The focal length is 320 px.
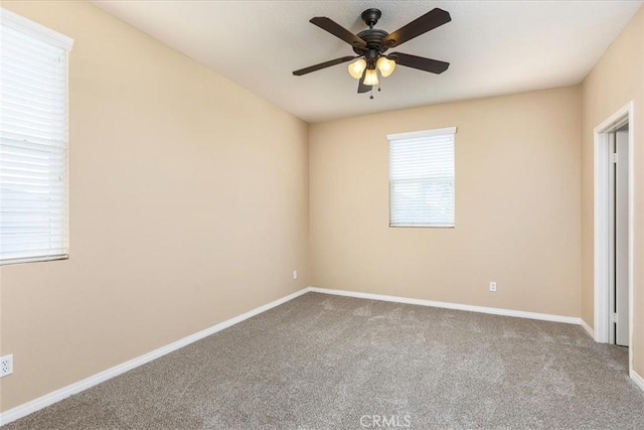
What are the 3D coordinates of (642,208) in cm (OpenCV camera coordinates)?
(233, -4, 233)

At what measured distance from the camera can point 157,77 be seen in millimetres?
2822

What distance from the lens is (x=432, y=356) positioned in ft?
9.25

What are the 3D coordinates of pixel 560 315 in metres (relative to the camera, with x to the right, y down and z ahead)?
(2.81, 1.18, 3.77)

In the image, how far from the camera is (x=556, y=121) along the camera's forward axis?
3.77m

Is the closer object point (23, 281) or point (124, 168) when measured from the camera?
point (23, 281)

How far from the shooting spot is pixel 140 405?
2104 mm

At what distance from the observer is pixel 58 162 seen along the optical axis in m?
2.20

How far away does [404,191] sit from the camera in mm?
4625

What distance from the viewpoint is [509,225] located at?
399cm

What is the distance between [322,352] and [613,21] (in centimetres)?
355

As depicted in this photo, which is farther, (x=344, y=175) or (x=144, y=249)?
(x=344, y=175)

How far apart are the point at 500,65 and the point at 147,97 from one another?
10.9ft

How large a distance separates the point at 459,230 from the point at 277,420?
10.7 ft

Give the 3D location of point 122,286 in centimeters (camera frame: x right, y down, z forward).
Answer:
(-158, 57, 255)

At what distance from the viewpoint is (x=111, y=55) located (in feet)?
8.07

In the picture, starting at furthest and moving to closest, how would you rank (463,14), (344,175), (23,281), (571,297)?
(344,175)
(571,297)
(463,14)
(23,281)

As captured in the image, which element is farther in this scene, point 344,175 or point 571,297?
point 344,175

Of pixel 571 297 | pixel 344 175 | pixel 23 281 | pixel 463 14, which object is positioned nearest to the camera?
pixel 23 281

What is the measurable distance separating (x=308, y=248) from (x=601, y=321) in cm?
365

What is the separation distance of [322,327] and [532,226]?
2.80 meters

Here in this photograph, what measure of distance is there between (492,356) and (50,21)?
13.7 ft

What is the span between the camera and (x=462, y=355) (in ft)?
9.29
